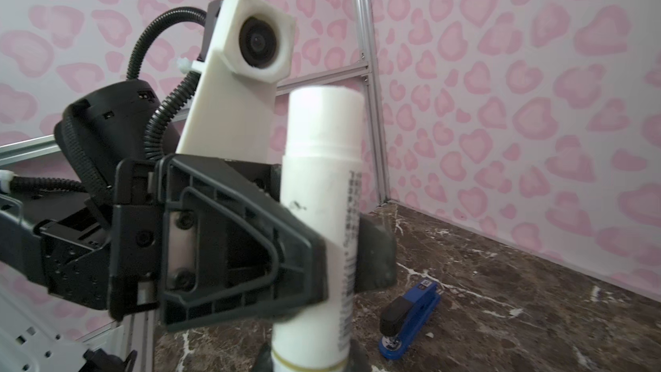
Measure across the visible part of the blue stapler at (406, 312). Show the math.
True size ≈ 14.7 cm
Edge pixels: (380, 351), (429, 279)
Size in the image = √((429 - 380)² + (351 - 279)²) = 87 px
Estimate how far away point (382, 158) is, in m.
0.868
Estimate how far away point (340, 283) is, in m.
0.075
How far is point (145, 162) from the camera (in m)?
0.120
